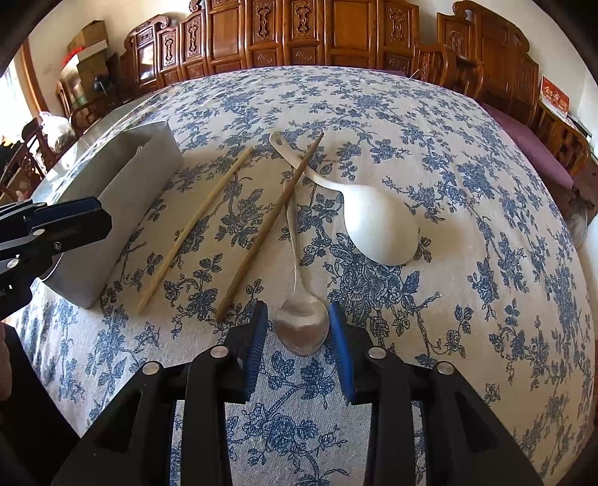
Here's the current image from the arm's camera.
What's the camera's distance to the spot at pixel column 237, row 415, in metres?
0.099 metres
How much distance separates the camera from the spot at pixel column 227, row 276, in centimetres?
14.7 centimetres
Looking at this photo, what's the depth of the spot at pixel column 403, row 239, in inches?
5.4 inches
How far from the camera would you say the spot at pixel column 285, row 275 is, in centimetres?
14.5 centimetres
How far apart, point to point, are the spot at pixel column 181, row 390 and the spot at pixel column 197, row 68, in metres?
1.639 metres
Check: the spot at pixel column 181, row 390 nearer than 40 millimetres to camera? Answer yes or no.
no
